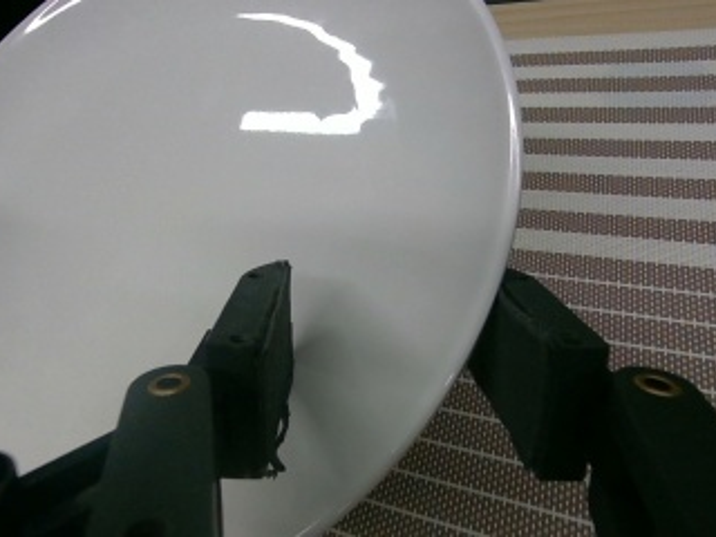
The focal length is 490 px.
1. Which is at a greater distance from the camera, pixel (670, 92) or pixel (63, 283)?
Pixel (670, 92)
2. What's the z-distance of pixel (285, 276) from the camera? I need it in inches.
About 3.6 in
3. How far does pixel (390, 119) lie from the point of view of this shot? I need it in inches.
About 4.5 in
4. What distance separates pixel (379, 316) from the camera? I need it in inches.
About 3.7 in
5. How far is pixel (356, 484) to pixel (63, 283)? I need it in inches.
About 4.5 in
6. camera to pixel (356, 484) distance pls
I need it in inches.
About 3.1 in
7. What's the camera's distance to pixel (629, 439)? I need it in inches.
About 2.4 in
8. Give the 3D distance separating pixel (629, 439) and pixel (285, 276). I need it in inches.
About 2.4 in
